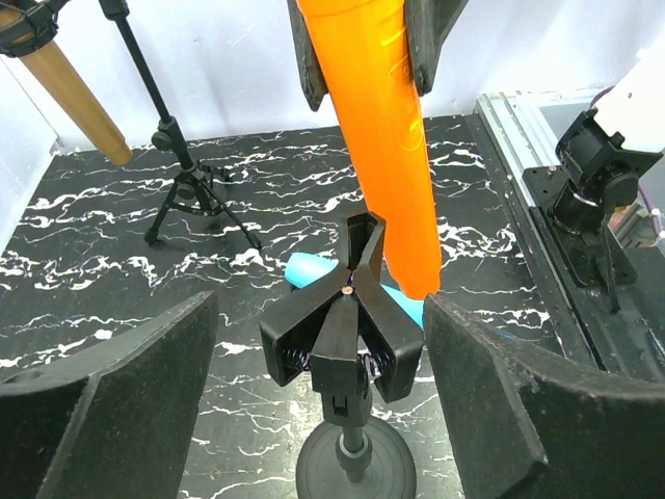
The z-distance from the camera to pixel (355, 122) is 6 in.
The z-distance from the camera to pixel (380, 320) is 5 in.
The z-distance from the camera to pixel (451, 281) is 19 in.
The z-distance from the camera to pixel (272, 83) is 25 in.
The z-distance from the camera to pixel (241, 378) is 17 in.
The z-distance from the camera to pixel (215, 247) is 22 in.
